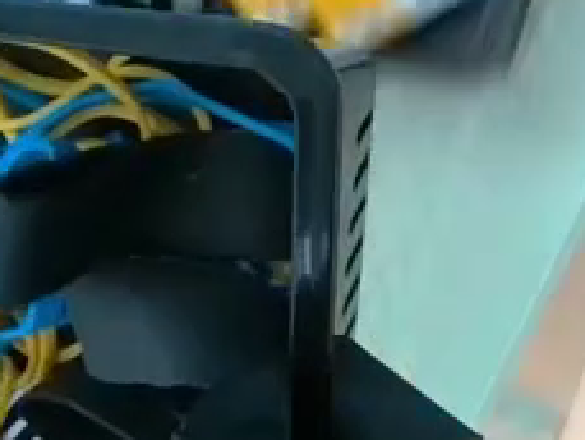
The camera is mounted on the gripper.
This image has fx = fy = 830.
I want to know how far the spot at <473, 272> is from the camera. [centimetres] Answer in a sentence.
The z-distance from the camera to the spot at <473, 272> is 26.4 centimetres.
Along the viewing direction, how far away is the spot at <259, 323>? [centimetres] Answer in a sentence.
The distance from the camera to the spot at <259, 323> comes out to 12.9 centimetres.
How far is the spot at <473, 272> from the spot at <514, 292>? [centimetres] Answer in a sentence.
Measured point to point, the spot at <473, 272> and the spot at <514, 292> are 1.4 centimetres apart.
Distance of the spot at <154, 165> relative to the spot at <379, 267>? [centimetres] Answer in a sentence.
A string stretched from the spot at <379, 267> to the spot at <154, 165> would measure 15.6 centimetres.
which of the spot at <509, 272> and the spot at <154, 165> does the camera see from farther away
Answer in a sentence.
In this photo, of the spot at <509, 272> and the spot at <154, 165>, the more distant one is the spot at <509, 272>.
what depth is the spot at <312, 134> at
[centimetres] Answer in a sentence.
The spot at <312, 134> appears at a camera distance of 8.4 centimetres.
